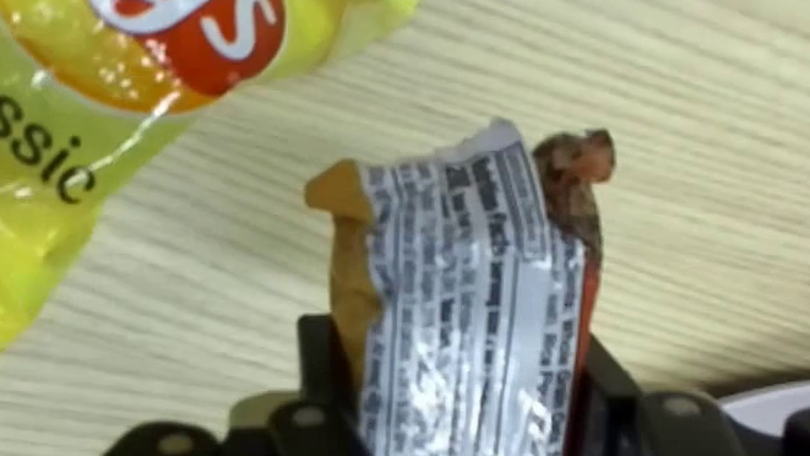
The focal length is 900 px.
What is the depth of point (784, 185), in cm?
26.3
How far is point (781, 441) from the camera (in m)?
0.124
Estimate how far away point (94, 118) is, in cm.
15.3
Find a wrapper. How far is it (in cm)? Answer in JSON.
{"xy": [467, 223], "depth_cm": 13.4}
